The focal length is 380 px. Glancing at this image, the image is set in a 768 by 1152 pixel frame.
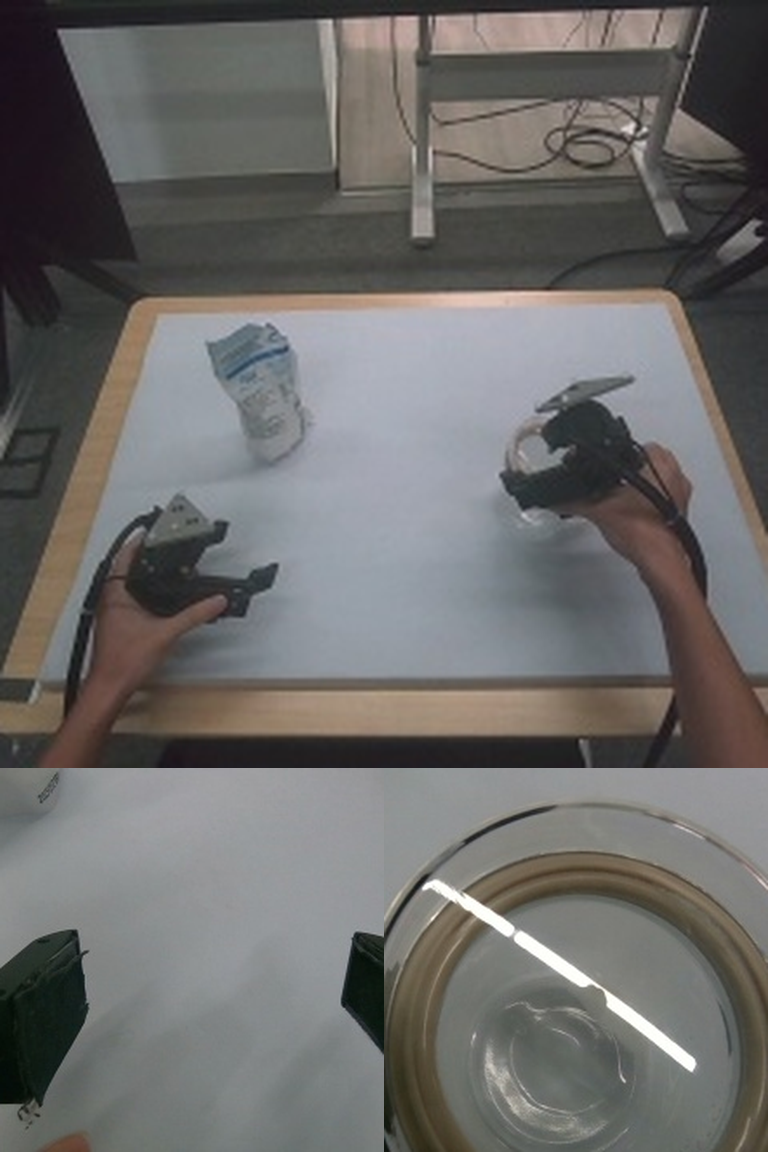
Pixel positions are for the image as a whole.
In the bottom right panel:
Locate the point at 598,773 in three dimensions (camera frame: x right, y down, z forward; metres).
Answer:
(0.014, -0.120, 0.243)

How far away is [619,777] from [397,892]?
156mm

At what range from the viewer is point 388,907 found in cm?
19.4

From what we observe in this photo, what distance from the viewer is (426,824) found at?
21.6cm

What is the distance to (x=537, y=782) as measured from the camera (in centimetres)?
23.6

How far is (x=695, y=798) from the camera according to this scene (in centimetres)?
24.3

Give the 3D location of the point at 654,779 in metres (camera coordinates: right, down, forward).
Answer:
(0.050, -0.117, 0.246)

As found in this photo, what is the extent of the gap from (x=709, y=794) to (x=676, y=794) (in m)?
0.02

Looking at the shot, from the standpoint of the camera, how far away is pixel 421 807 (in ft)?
0.72

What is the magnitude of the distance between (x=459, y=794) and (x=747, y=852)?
178 mm

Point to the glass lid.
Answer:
(595,1006)

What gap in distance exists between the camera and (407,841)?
0.21m

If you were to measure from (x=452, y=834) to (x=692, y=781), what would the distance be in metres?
0.16

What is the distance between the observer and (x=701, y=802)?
0.796 ft

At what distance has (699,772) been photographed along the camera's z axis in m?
0.25
